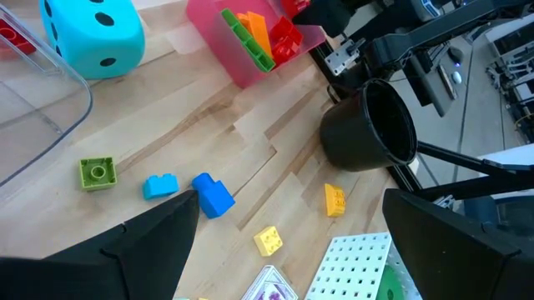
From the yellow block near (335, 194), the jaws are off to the left as seen in the photo.
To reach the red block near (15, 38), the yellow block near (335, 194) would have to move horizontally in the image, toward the left.
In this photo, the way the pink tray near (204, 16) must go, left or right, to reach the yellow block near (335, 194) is right.
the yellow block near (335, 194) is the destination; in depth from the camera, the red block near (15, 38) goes farther
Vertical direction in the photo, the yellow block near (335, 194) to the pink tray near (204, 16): up.
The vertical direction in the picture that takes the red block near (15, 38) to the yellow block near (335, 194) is down.
